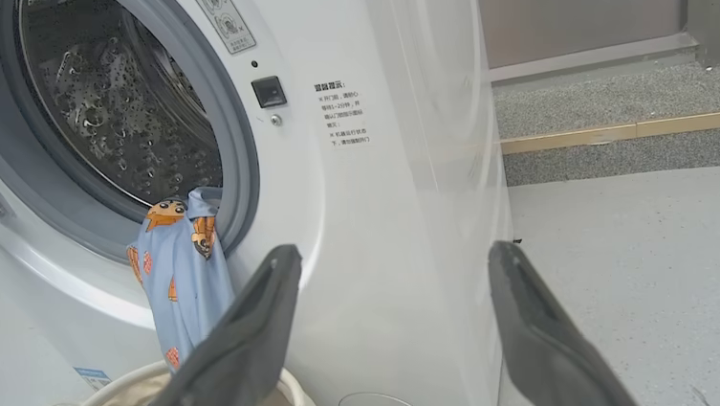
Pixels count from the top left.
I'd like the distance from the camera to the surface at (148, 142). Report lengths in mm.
about 574 millimetres

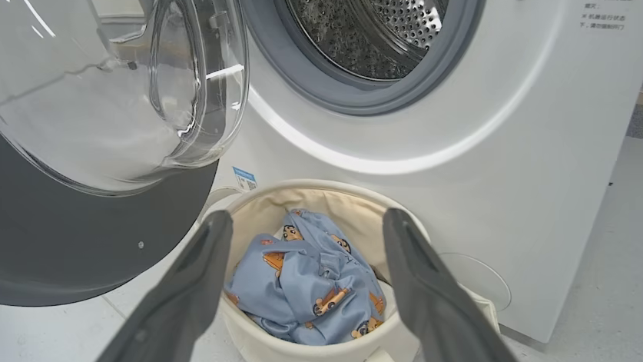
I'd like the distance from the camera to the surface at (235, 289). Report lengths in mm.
about 417 millimetres

